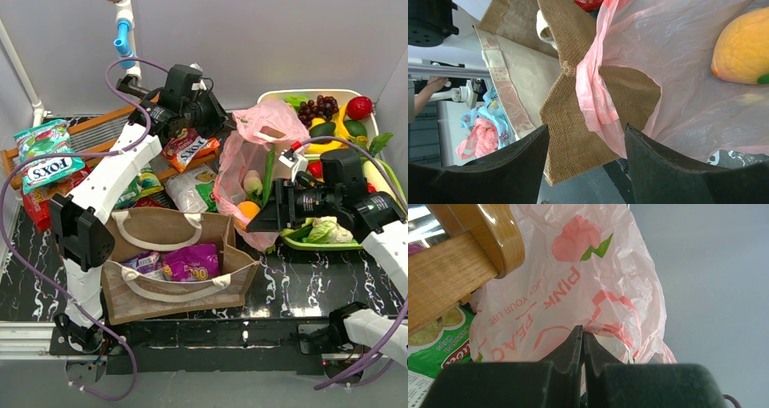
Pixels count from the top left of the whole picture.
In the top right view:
The orange at pixel (744, 46) lies at a distance from pixel (683, 36) of about 6 cm.
For pixel (450, 171) versus the orange at pixel (744, 46), the deeper object is the orange at pixel (744, 46).
As for pixel (683, 36) and pixel (612, 28), the farther away is pixel (683, 36).
Measured from the camera, pixel (440, 104) is 246 cm away.
As far as I can tell, pixel (489, 60) is 33 cm from the camera.
Looking through the camera, pixel (690, 53) is about 21 cm away.
Relative to the camera, pixel (639, 32) sits at a depth of 19 cm.
